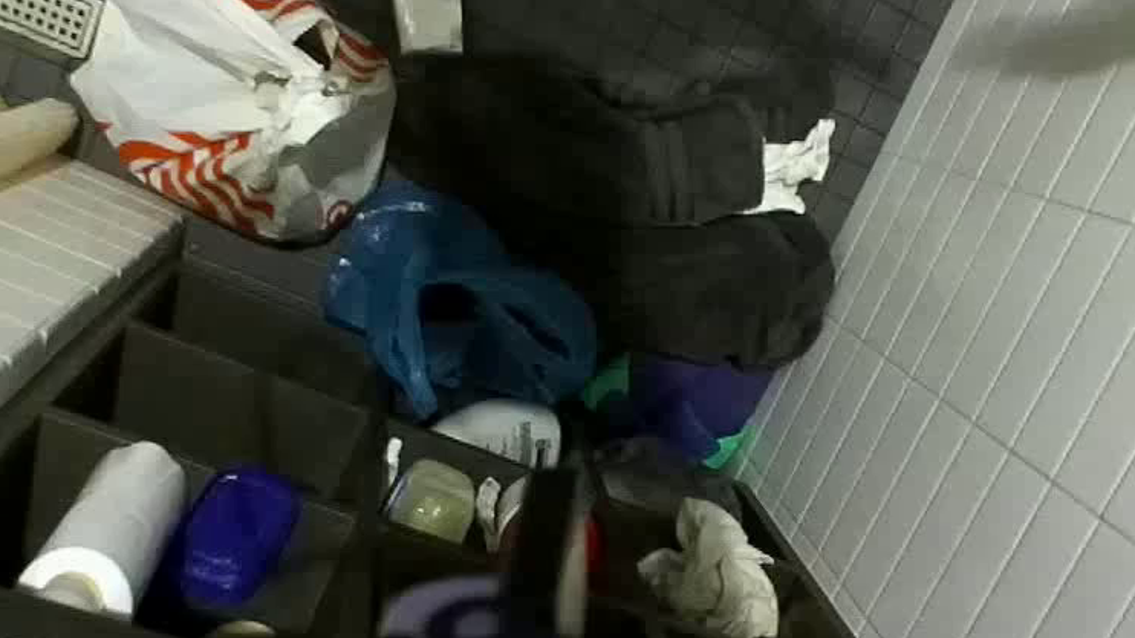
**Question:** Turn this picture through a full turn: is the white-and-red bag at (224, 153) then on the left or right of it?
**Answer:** left

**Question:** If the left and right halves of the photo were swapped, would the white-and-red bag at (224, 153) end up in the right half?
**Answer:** yes

